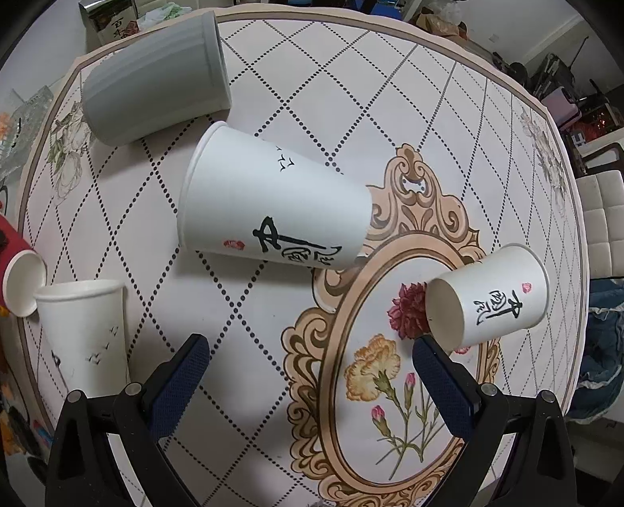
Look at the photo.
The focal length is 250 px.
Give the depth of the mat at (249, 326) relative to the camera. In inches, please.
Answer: About 6.1 in.
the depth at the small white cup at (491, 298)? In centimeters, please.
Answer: About 12.2 cm.
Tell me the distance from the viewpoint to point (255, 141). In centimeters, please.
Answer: About 10.6 cm.
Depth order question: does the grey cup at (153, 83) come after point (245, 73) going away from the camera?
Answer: No.
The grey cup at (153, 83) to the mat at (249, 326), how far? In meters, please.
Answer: About 0.171 m.
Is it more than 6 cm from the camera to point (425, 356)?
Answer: Yes.
